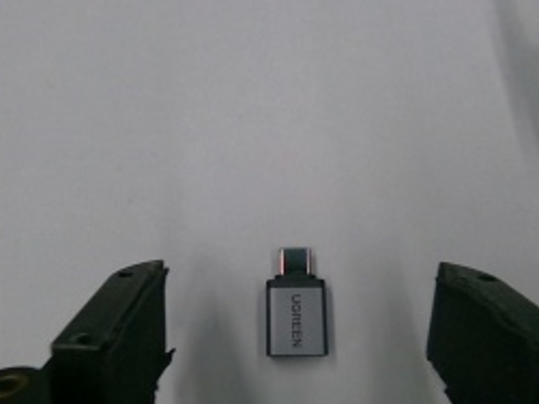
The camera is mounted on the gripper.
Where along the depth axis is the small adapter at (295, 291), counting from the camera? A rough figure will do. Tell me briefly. Relative to the camera, the small adapter at (295, 291) sits at a depth of 0.11 metres.
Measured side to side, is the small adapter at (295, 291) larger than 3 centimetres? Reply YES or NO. NO.
